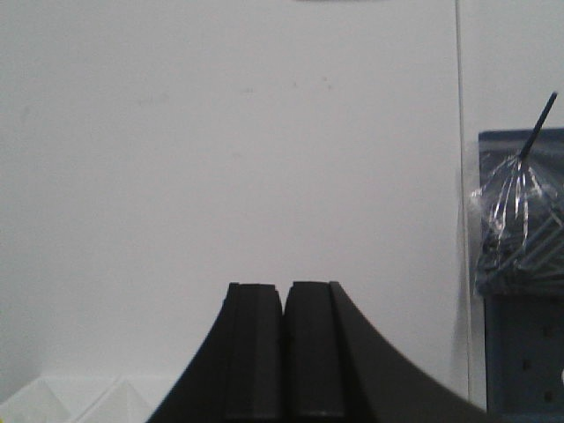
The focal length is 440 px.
the surface at column 84, row 115 z distance from camera:
32.8 in.
the surface at column 178, row 43 depth from viewpoint:
32.3 in.
measured depth of the surface at column 432, row 268:
31.3 in.
the surface at column 326, row 272 depth:
31.8 in.
depth of the surface at column 393, row 240:
31.5 in.
the surface at column 510, row 231 depth from viewpoint:
28.2 in.
the surface at column 458, row 354 camera depth:
31.2 in.
